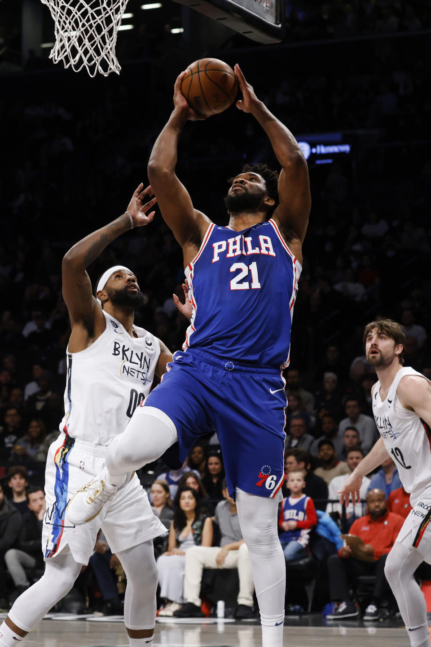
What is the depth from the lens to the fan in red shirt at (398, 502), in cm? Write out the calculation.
Edges: (403, 487), (390, 511)
Physical size parallel to the image plane ≈ 29.8 cm
Apparent size = sqrt((403 - 390)^2 + (511 - 487)^2) = 27 px
Focal length ≈ 810 px
Distance from the camera = focal length * physical size / apparent size = 810 * 29.8 / 27 = 894.0 cm
